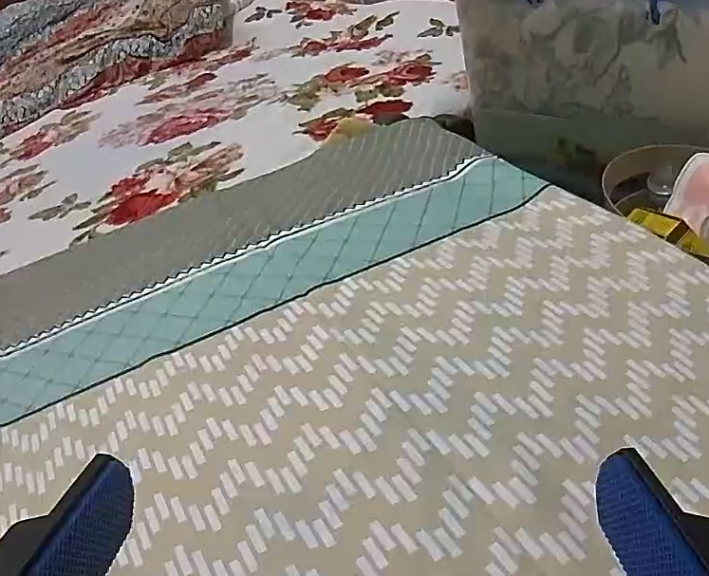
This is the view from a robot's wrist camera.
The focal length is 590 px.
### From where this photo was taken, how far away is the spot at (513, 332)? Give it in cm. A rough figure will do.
33 cm

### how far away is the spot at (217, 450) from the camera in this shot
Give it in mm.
286 mm

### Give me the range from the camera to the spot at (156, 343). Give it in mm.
366 mm

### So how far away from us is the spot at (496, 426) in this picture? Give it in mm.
275 mm

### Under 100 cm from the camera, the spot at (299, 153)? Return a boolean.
True

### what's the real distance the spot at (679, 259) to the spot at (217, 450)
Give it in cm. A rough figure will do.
32 cm

